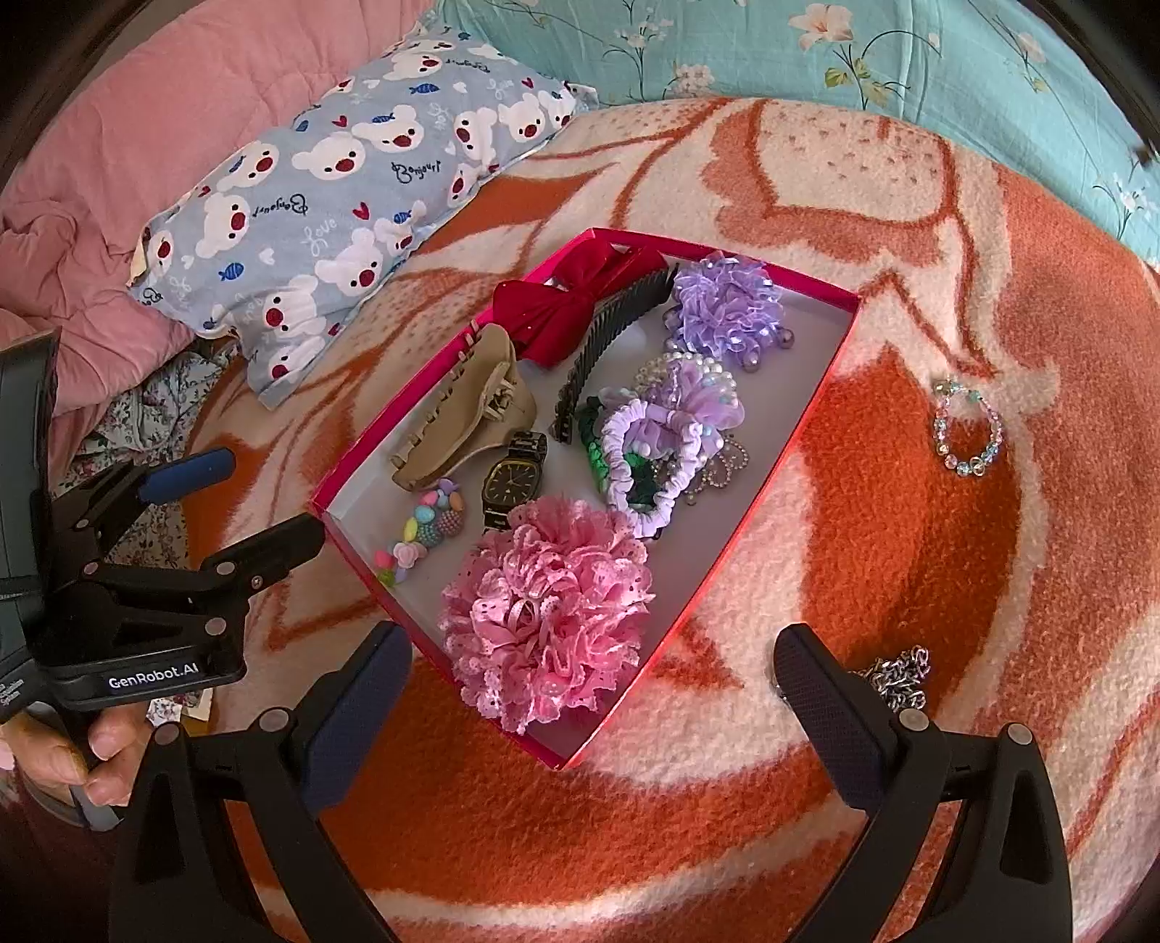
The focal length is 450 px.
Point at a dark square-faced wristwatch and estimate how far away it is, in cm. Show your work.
Location: (513, 479)
Edge pixels: (485, 528), (543, 435)
Span in the image = sqrt((543 - 485)**2 + (528 - 435)**2) = 110 px
Physical span ~ 5.7 cm
Distance from the camera = focal length * physical span / span in the image = 450 * 5.7 / 110 = 23.3 cm
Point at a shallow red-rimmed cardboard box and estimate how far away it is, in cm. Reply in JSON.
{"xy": [360, 505], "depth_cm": 25.6}
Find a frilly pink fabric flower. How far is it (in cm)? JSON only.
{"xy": [545, 607], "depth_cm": 15.7}
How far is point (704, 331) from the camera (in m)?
0.229
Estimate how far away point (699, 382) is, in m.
0.197
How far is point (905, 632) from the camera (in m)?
0.161
